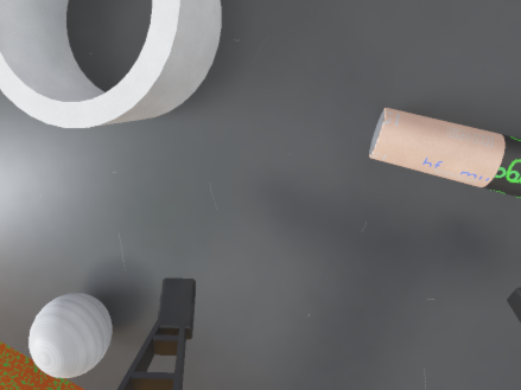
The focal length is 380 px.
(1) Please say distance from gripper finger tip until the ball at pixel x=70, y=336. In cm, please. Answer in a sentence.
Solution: The ball at pixel x=70, y=336 sits 14 centimeters from the gripper's fingertips.
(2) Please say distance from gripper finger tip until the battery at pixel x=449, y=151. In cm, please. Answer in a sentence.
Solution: The battery at pixel x=449, y=151 sits 6 centimeters from the gripper's fingertips.
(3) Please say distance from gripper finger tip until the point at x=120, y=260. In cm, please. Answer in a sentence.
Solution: The point at x=120, y=260 sits 14 centimeters from the gripper's fingertips.
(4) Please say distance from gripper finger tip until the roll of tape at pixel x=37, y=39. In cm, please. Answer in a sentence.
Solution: The roll of tape at pixel x=37, y=39 sits 17 centimeters from the gripper's fingertips.
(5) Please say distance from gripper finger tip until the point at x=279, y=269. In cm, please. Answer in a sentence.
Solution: The point at x=279, y=269 sits 7 centimeters from the gripper's fingertips.
